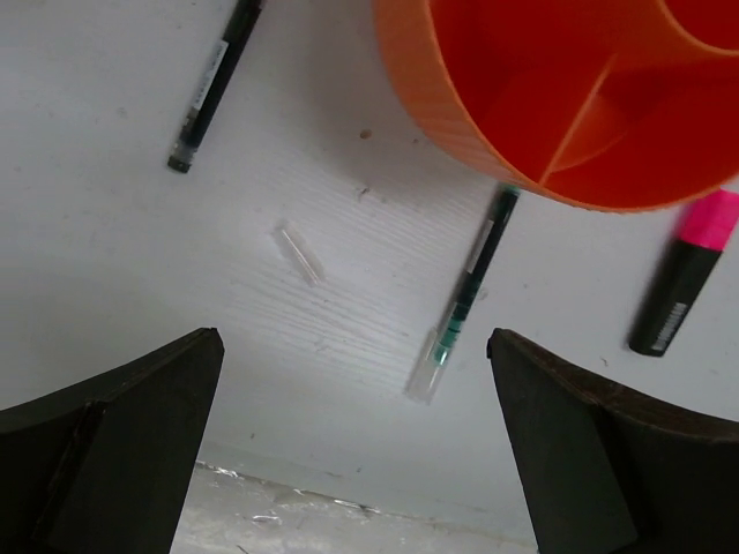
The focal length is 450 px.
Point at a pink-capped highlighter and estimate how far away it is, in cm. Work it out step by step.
Pixel: (704, 233)
Edges: (664, 261), (704, 281)
Size in the image = sqrt((704 - 664)^2 + (281 - 261)^2) = 45 px
Real size ≈ 2.5 cm
Depth = focal length * real size / size in the image = 450 * 2.5 / 45 = 25.0 cm
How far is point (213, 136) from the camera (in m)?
0.20
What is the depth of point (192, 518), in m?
0.27
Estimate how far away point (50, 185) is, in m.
0.20
